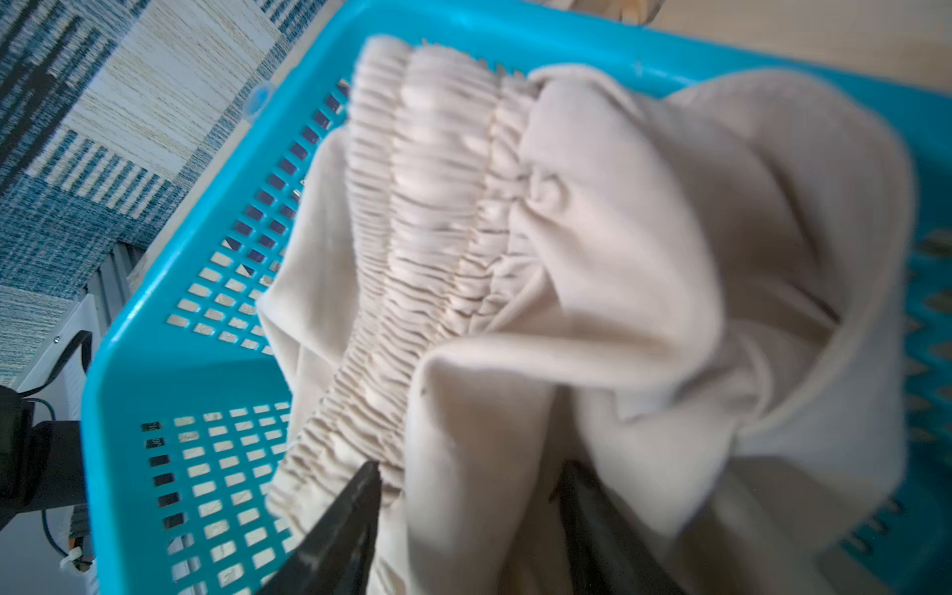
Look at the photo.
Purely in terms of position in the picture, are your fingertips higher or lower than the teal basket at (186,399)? Lower.
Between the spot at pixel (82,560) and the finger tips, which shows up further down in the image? The spot at pixel (82,560).
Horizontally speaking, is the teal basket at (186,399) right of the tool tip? no
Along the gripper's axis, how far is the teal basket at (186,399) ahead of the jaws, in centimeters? Approximately 8.7 cm.
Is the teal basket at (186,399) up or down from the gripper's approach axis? Down.
